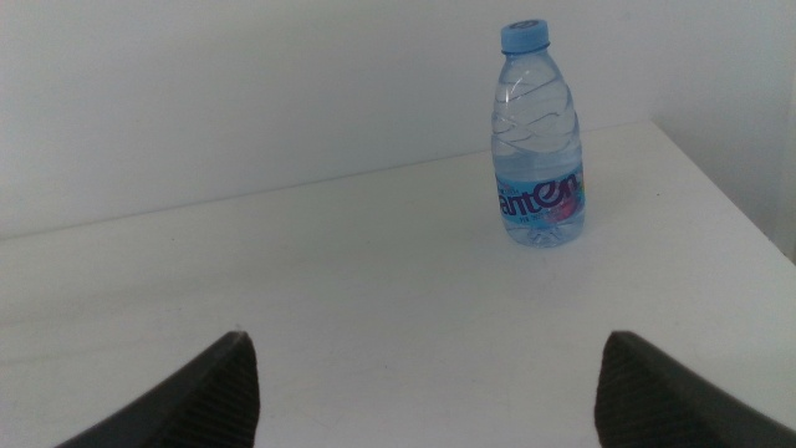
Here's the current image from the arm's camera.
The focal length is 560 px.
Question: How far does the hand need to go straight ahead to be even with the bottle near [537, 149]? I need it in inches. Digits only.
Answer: 11.4

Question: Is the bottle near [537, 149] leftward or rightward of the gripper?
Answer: right

